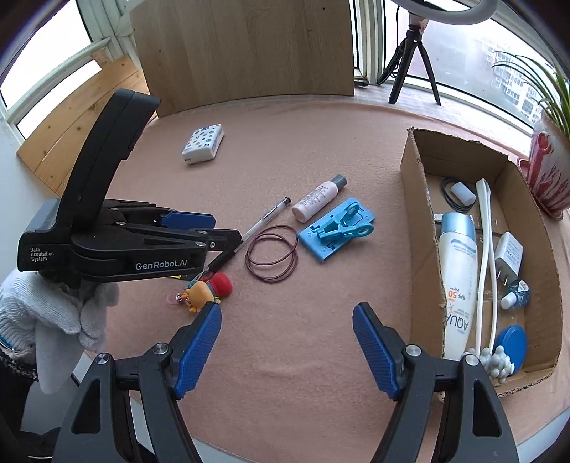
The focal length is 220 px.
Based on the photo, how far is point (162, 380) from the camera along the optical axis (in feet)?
0.182

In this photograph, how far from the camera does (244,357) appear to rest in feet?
0.558

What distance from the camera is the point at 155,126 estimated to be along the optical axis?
464 mm

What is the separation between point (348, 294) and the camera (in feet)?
0.600

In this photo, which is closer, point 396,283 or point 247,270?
point 396,283

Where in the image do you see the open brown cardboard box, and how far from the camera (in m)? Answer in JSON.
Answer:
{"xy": [416, 199], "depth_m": 0.174}

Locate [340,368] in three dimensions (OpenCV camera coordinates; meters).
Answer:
(0.044, 0.097, 0.154)

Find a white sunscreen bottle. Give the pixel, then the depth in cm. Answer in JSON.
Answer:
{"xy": [458, 281], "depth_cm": 13.4}

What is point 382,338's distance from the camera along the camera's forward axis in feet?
0.263

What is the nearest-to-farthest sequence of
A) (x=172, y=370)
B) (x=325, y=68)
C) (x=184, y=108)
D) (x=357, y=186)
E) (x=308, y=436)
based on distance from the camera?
(x=172, y=370)
(x=308, y=436)
(x=357, y=186)
(x=325, y=68)
(x=184, y=108)

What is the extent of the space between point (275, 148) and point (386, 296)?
0.799 ft

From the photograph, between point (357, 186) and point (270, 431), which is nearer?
point (270, 431)

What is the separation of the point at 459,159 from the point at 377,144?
121 mm

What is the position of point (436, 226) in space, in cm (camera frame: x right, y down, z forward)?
(15.7, -2.2, 19.0)

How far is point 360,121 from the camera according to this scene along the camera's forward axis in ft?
0.999

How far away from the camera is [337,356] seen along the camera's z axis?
0.523 feet

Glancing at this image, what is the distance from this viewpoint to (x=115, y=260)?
8.7 cm

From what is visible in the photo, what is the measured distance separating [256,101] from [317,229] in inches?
14.68

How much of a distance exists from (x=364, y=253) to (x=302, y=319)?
0.084 metres
